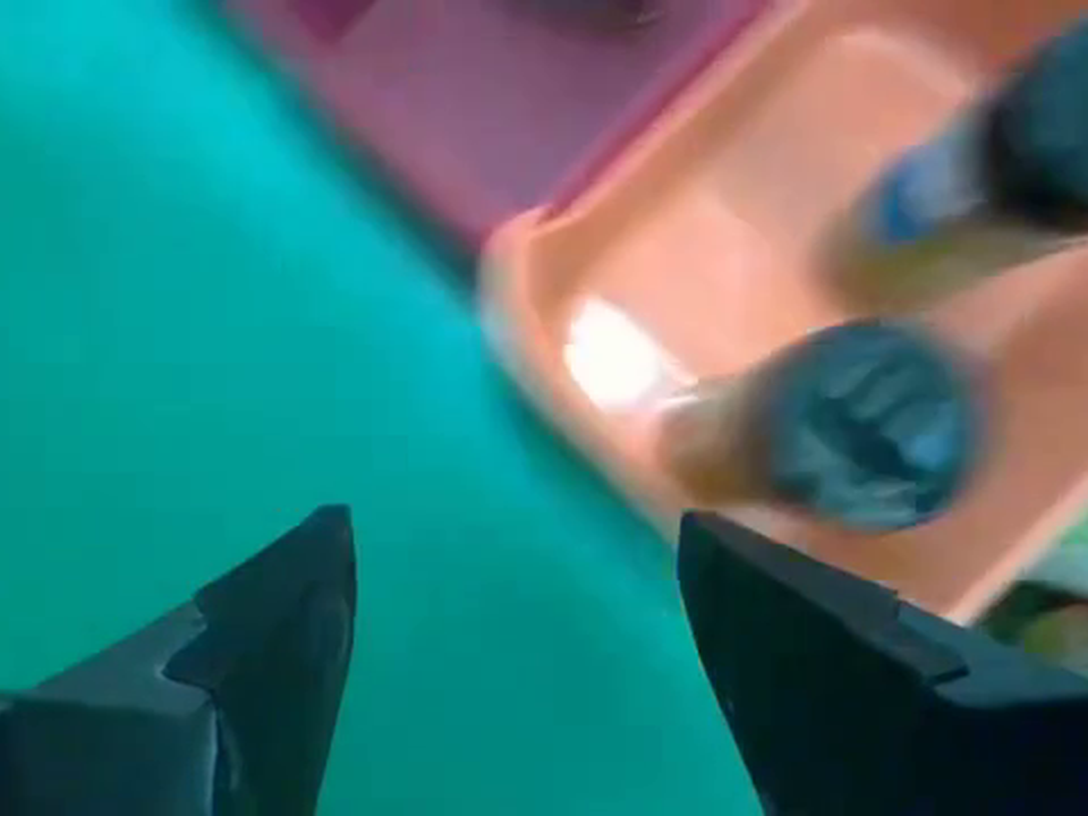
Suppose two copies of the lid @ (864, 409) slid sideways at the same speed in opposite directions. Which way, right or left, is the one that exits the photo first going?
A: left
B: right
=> B
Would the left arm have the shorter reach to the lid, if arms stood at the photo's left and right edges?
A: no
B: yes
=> A
